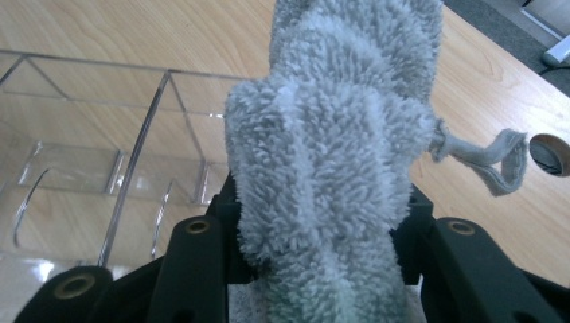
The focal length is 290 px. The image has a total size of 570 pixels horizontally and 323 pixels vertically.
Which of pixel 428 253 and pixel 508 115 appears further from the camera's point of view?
pixel 508 115

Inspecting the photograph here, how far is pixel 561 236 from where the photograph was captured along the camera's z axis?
27.0cm

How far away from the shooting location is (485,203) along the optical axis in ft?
0.910

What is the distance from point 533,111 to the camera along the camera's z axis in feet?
1.069

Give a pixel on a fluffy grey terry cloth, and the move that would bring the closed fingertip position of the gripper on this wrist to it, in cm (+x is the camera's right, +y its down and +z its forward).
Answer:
[330, 167], offset (0.2, -0.5, -4.5)

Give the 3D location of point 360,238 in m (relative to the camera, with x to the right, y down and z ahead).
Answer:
(0.018, 0.018, 0.069)

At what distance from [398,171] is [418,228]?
0.017m

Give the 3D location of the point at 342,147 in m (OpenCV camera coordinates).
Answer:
(0.013, -0.003, 0.067)

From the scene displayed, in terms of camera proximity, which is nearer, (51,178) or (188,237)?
(188,237)

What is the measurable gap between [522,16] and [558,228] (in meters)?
1.487

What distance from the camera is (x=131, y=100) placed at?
0.964 ft

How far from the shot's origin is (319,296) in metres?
0.067

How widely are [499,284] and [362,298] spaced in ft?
0.092

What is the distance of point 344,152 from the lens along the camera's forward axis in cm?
6.7

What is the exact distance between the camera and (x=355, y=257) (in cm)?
6.9

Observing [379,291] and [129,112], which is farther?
[129,112]

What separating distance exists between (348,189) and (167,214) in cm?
22.2

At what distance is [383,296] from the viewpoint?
70 mm
